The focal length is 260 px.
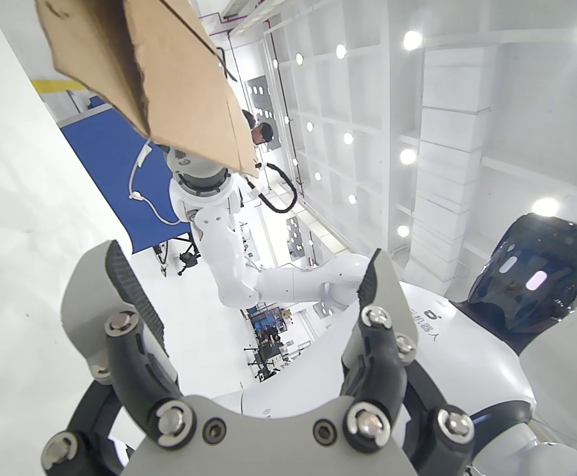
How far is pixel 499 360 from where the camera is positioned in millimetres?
379

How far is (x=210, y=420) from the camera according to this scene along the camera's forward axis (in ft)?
0.192

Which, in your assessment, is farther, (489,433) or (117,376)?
(489,433)

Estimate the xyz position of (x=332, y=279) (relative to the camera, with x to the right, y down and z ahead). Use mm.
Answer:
(101, 96, 606)

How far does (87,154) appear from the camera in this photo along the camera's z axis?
0.961 metres

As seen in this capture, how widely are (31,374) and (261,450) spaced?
33.9 centimetres

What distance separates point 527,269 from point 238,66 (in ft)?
26.357

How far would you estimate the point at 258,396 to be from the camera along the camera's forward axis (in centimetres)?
43.0

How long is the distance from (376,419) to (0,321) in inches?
14.19

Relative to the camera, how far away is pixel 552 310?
1.428ft

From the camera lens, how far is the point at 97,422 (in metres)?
0.067

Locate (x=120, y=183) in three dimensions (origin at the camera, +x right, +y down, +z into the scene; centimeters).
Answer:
(-71.3, -23.6, 105.3)

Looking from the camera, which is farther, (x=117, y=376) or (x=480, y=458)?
(x=480, y=458)

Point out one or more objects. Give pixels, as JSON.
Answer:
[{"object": "carton", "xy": [146, 61]}]

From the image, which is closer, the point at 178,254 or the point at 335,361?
the point at 335,361

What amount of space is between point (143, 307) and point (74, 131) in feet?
3.914

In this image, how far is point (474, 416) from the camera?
1.070 ft

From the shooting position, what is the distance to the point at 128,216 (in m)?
1.130
